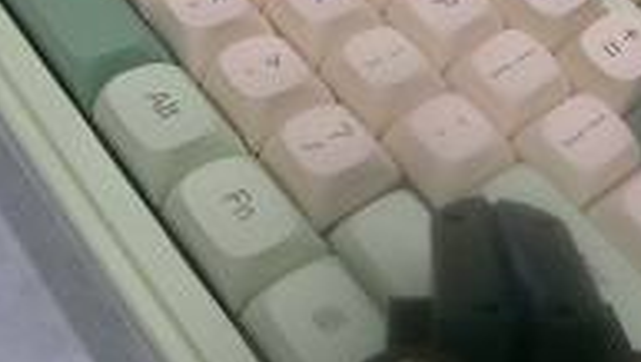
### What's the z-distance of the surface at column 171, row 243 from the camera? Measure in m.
About 0.119 meters.

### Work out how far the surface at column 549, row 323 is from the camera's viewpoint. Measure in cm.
That's 7.2 centimeters.

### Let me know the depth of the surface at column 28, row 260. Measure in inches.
That's 5.5 inches.

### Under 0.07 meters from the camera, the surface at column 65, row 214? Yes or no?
No

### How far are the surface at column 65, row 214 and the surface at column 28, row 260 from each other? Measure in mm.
21 millimeters or so.

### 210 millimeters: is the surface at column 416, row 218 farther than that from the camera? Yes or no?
No

